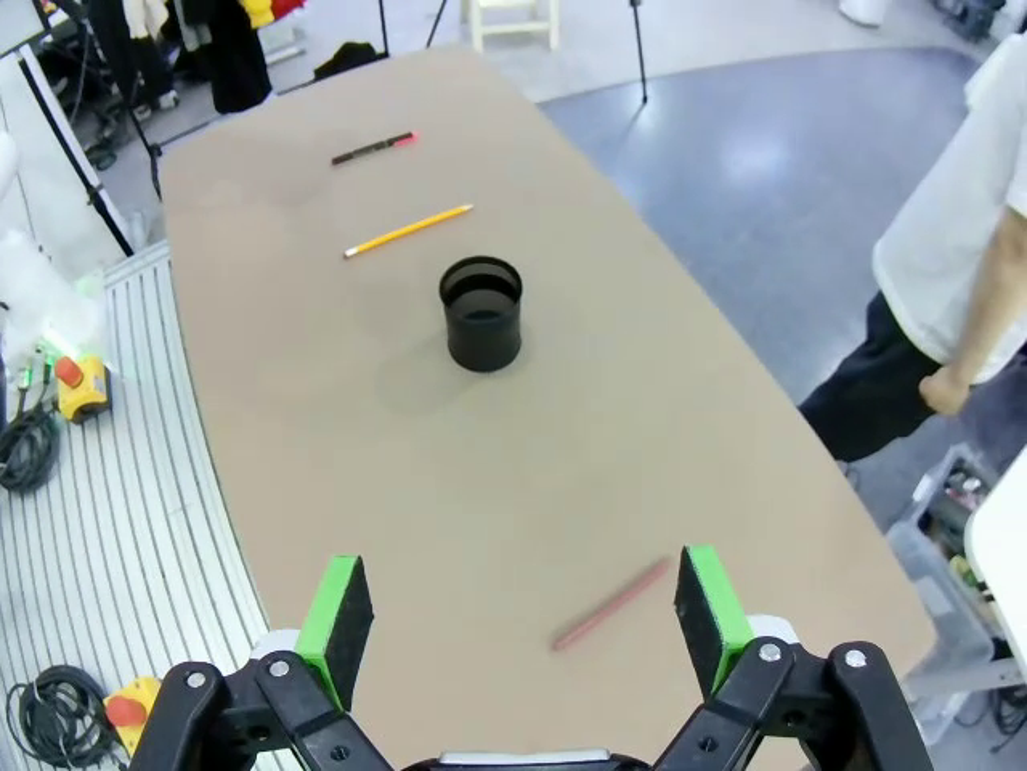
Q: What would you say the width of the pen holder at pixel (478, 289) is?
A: 7.2 cm.
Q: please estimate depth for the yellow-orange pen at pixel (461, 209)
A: 74.2 cm.
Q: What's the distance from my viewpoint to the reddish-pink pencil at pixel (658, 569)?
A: 53.3 cm.
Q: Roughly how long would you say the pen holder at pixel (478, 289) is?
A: 12.2 cm.
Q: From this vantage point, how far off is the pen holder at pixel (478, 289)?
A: 62.1 cm.
